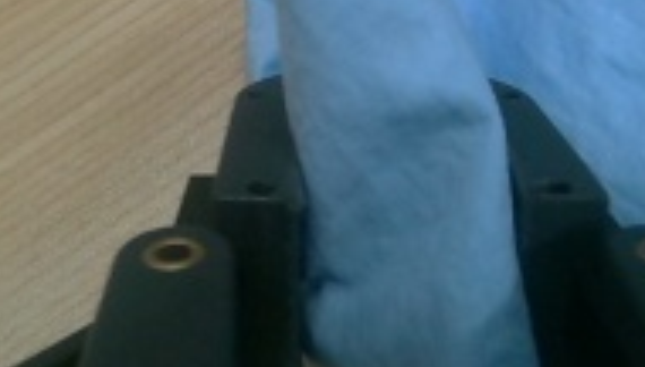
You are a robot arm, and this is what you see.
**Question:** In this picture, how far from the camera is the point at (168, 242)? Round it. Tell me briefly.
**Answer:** 7 centimeters.

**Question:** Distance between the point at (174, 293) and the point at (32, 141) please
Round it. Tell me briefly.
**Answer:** About 6 centimeters, straight-line.

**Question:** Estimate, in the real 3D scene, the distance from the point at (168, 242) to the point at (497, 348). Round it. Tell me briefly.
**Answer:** Best guess: 3 centimeters.

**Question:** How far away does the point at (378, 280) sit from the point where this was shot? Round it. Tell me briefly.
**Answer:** Maybe 8 centimeters.

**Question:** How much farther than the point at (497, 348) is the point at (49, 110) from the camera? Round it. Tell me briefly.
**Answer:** Estimated 5 centimeters.

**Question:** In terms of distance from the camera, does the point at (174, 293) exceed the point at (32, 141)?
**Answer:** No.

